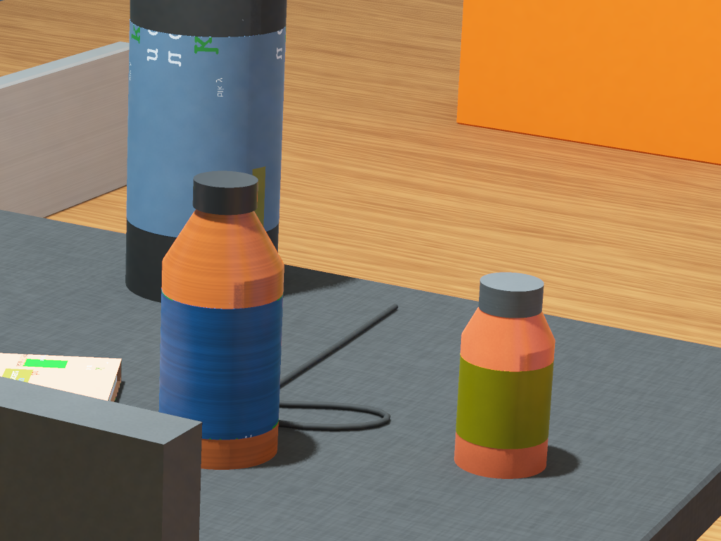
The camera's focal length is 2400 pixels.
<question>Find the real distance, not the image one, between point x=360, y=412 and the bottle located at x=505, y=380.
[A] 5.3 centimeters
[B] 11.5 centimeters</question>
<answer>[B] 11.5 centimeters</answer>
<question>The bottle located at x=505, y=380 or point x=557, y=115: which one is nearer the camera?
[A] point x=557, y=115
[B] the bottle located at x=505, y=380</question>
<answer>[B] the bottle located at x=505, y=380</answer>
<question>Determine whether point x=190, y=282 or point x=417, y=115 is closer to the camera.
[A] point x=190, y=282
[B] point x=417, y=115</question>
<answer>[A] point x=190, y=282</answer>
<question>Can you tell me whether point x=251, y=249 or point x=113, y=227 is closer to the camera?
[A] point x=251, y=249
[B] point x=113, y=227</question>
<answer>[A] point x=251, y=249</answer>
<question>the depth at point x=522, y=365?
[A] 111.1 centimeters
[B] 70.6 centimeters</question>
<answer>[A] 111.1 centimeters</answer>
<question>Guess how far point x=360, y=412 is from the lens.
[A] 35.9 centimeters
[B] 65.8 centimeters
[C] 120.4 centimeters
[D] 19.6 centimeters</question>
<answer>[C] 120.4 centimeters</answer>
